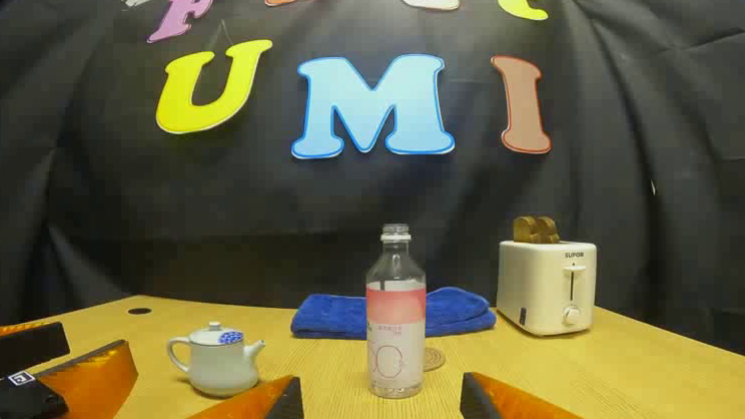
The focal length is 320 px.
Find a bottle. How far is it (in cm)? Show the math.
Pixel: (398, 279)
Endpoints: (366, 310), (425, 310)
Size in the image = 425 - 366 = 59 px
Actual size ≈ 5.5 cm
Distance = focal length × actual size / size in the image = 320 × 5.5 / 59 = 29.8 cm
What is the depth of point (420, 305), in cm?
29.4
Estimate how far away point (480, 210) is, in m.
0.675
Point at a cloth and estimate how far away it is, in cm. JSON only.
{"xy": [330, 314], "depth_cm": 53.1}
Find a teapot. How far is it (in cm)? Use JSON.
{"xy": [219, 372], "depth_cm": 26.1}
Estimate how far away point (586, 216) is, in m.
0.688
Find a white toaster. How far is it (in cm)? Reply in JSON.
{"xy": [544, 269], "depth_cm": 43.9}
